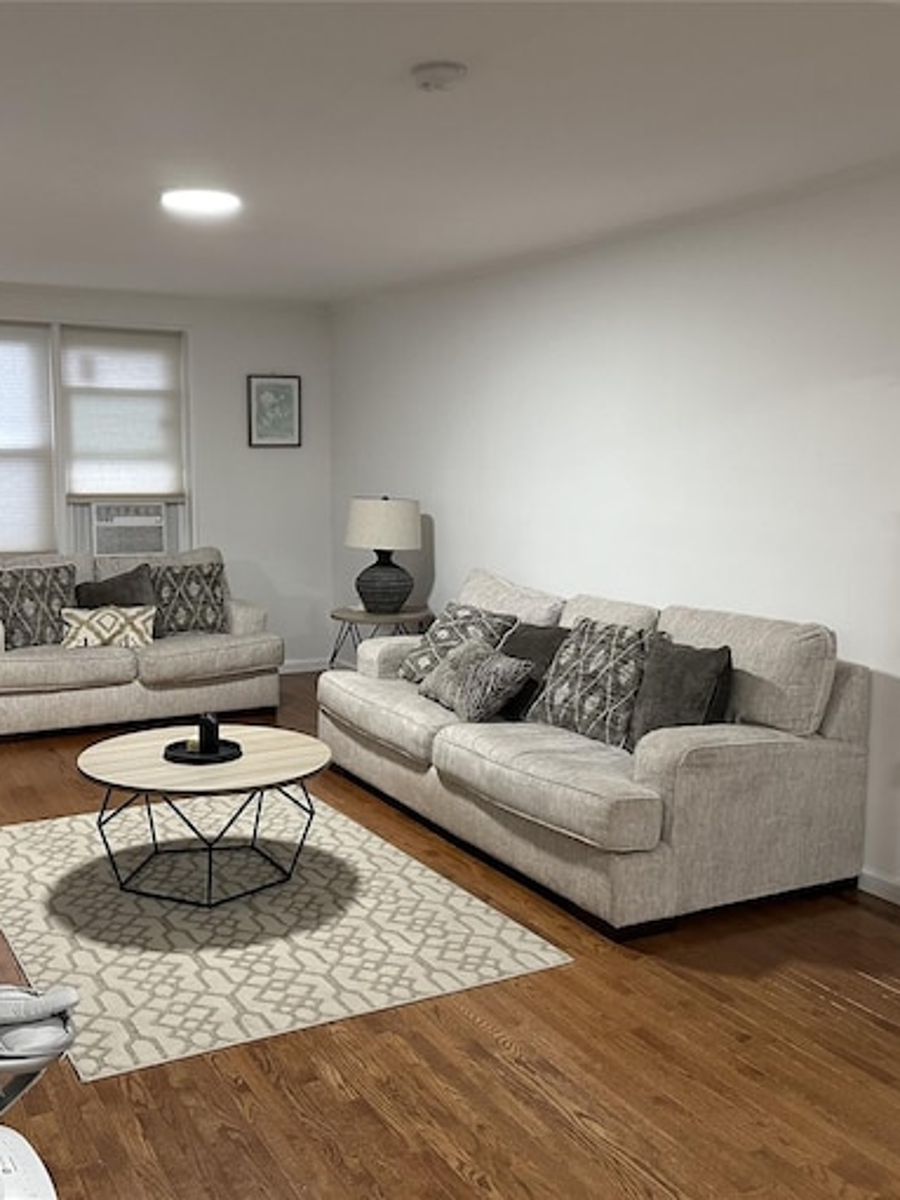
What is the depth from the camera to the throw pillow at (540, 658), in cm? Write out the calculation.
Opposite edges: (552, 625), (505, 720)
True size parallel to the image plane ≈ 42.7 cm
Size in pixels = √((552 - 505)² + (720 - 625)²) = 106 px
Focal length ≈ 1210 px
Distance = focal length · true size / size in pixels = 1210 · 42.7 / 106 = 487.4 cm
